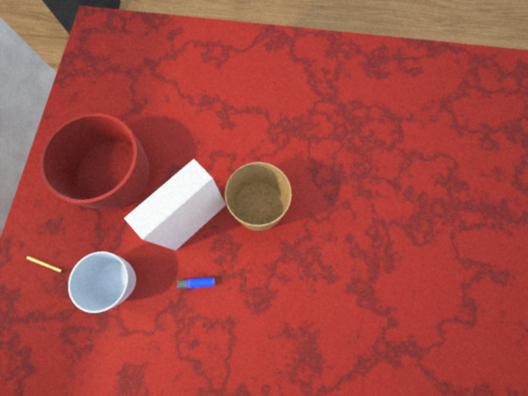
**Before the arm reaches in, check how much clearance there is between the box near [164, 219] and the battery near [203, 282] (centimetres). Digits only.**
3.7

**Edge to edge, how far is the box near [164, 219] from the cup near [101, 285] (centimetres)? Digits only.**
4.4

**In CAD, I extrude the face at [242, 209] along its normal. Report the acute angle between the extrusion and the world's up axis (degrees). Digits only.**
0

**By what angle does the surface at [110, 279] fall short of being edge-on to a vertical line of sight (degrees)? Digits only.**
90

